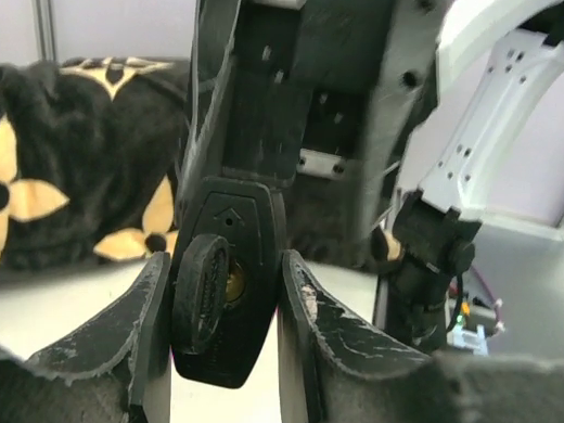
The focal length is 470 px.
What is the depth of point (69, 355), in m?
0.073
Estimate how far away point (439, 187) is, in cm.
51.9
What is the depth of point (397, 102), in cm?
18.7
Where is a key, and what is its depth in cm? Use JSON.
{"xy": [222, 296], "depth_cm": 10.3}
